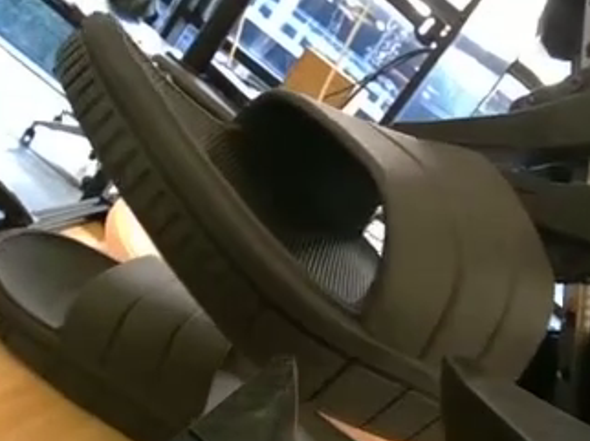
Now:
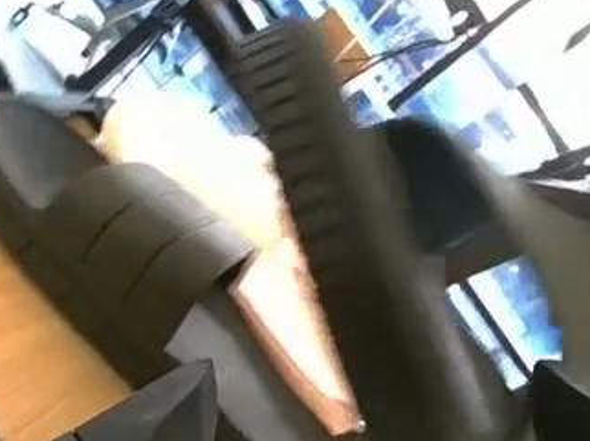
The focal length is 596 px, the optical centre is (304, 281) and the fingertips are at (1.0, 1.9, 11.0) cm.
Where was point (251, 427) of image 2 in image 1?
out of view
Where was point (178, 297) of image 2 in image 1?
[200, 371]
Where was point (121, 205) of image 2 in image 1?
[129, 303]
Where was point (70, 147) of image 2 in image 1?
[76, 259]
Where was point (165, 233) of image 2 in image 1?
[175, 318]
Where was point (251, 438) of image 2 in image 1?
out of view
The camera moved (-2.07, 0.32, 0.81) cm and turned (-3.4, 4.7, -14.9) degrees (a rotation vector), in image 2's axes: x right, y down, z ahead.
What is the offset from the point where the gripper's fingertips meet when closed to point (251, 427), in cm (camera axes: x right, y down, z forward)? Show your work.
Match in image 1: out of view, so can't triangulate
Depth by eye: about 26.5 cm
Right of the camera = (x - centre x) * depth / focal length = (251 - 304) * 26.5 / 596 = -2.4 cm
Down from the camera = (y - centre y) * depth / focal length = (427 - 281) * 26.5 / 596 = 6.5 cm
From the fingertips = (right, down, depth) - fingertips = (-2.4, 6.5, 26.5) - (1.0, 1.9, 11.0) = (-3.4, 4.6, 15.5) cm
Between the fingers? no
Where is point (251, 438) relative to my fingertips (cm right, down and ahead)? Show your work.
Match in image 1: out of view, so can't triangulate
Depth by eye: about 25.8 cm
Right of the camera = (x - centre x) * depth / focal length = (251 - 304) * 25.8 / 596 = -2.3 cm
Down from the camera = (y - centre y) * depth / focal length = (438 - 281) * 25.8 / 596 = 6.8 cm
From the fingertips = (right, down, depth) - fingertips = (-2.3, 6.8, 25.8) - (1.0, 1.9, 11.0) = (-3.3, 4.9, 14.8) cm
Between the fingers? no
